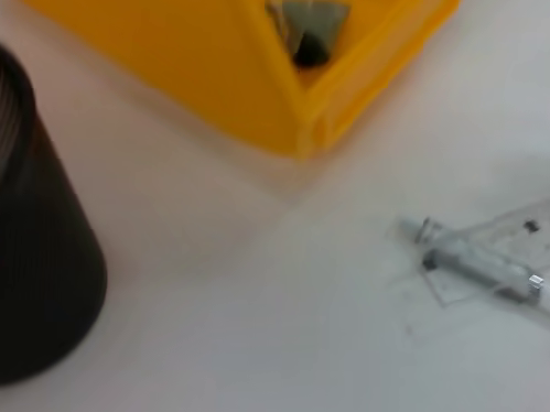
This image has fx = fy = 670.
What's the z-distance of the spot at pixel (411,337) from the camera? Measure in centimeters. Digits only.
26.6

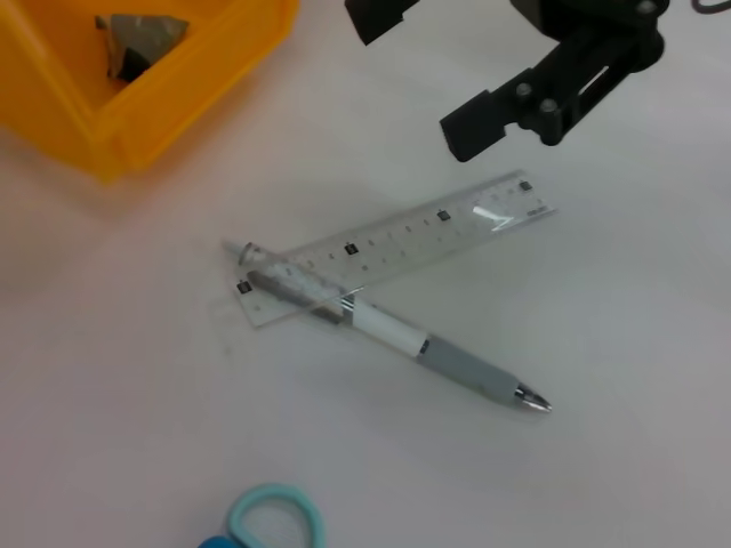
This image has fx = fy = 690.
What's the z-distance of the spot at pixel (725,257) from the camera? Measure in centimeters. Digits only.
33.8

